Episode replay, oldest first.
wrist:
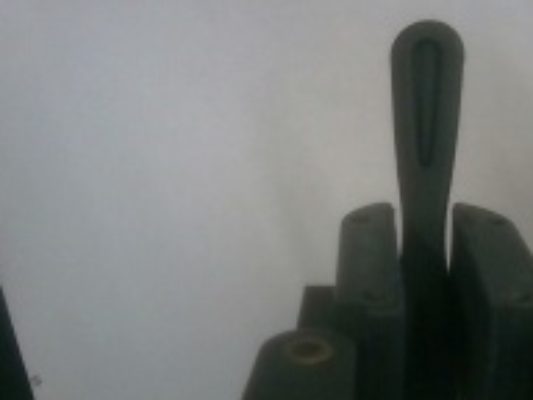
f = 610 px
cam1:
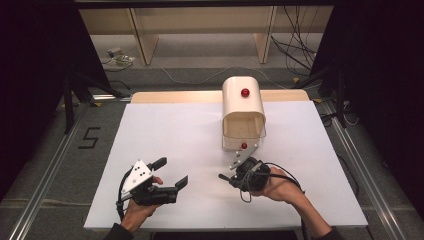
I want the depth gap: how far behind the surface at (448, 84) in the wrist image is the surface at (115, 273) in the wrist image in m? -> It's 0.104 meters farther away.
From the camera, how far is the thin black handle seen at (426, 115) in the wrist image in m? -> Estimated at 0.090 meters.
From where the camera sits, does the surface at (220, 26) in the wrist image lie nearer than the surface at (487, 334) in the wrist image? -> no
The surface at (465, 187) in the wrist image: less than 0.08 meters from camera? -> no
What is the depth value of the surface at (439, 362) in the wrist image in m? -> About 0.087 meters from the camera.
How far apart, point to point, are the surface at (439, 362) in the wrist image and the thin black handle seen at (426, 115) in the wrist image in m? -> Roughly 0.037 meters in a straight line.
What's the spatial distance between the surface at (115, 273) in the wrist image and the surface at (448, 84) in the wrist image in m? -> That's roughly 0.132 meters.
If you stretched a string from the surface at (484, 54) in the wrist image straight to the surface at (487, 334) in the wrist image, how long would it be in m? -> roughly 0.147 meters
